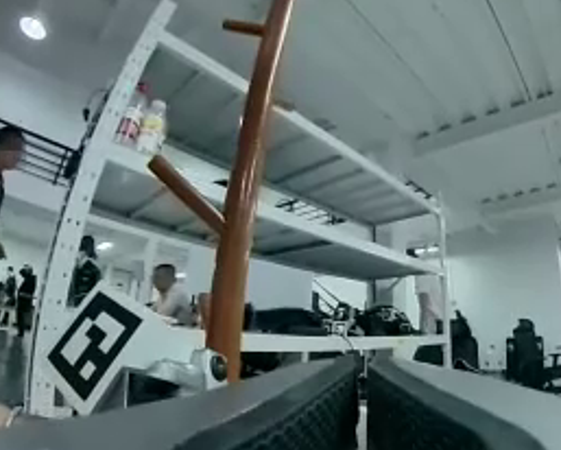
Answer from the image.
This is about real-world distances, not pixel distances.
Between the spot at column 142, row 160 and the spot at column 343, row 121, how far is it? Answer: 2.44 metres
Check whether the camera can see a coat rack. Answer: yes
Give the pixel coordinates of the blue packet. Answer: blue packet not found
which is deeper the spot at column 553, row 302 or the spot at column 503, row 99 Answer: the spot at column 553, row 302
